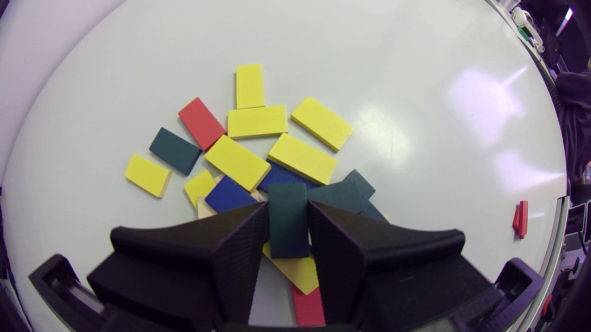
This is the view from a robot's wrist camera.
Would pixel (230, 221) be farther from the viewpoint than pixel (107, 167)? Answer yes or no. no
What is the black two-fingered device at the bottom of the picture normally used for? It is a gripper, normally used for grasping and moving objects.
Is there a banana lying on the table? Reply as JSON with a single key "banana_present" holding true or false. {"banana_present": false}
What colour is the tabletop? The tabletop is white.
